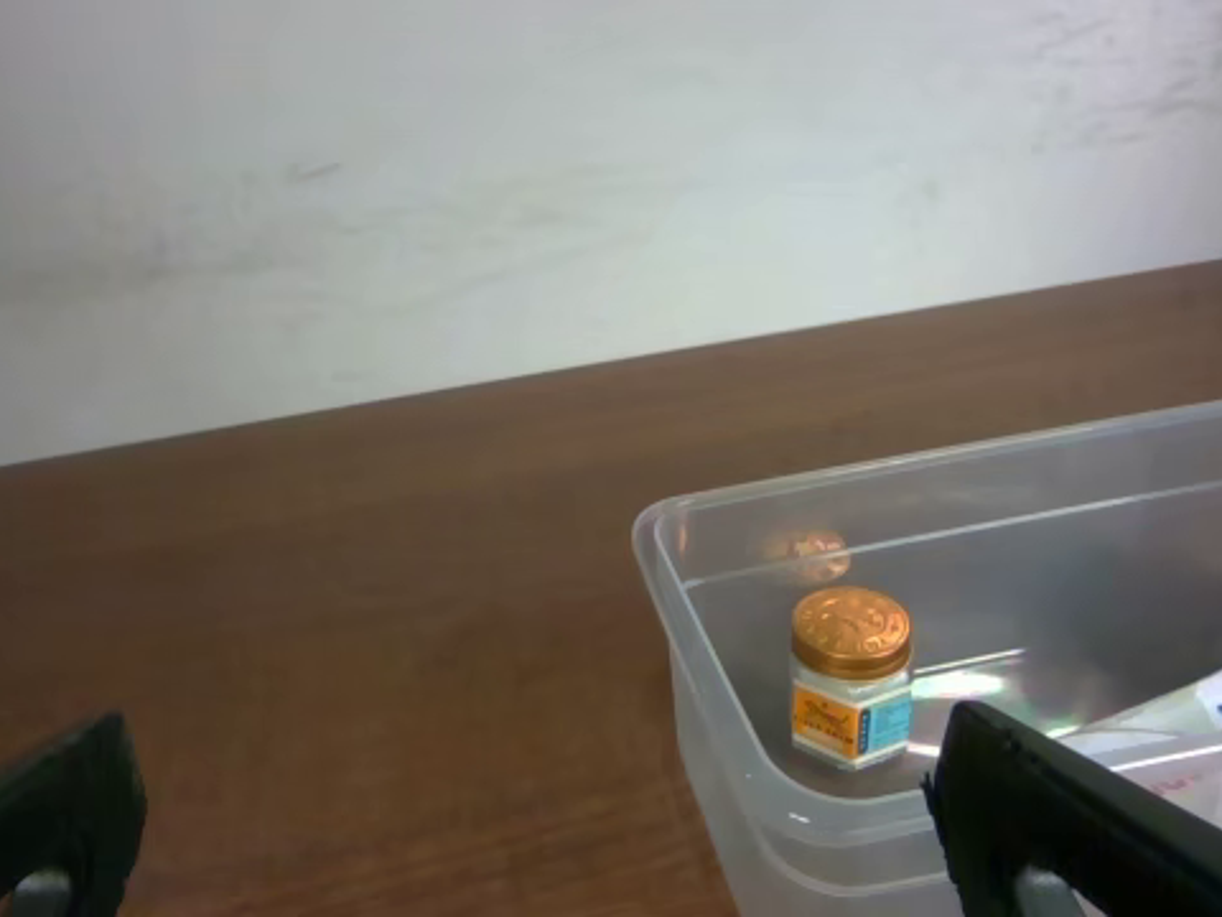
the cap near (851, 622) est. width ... 4cm
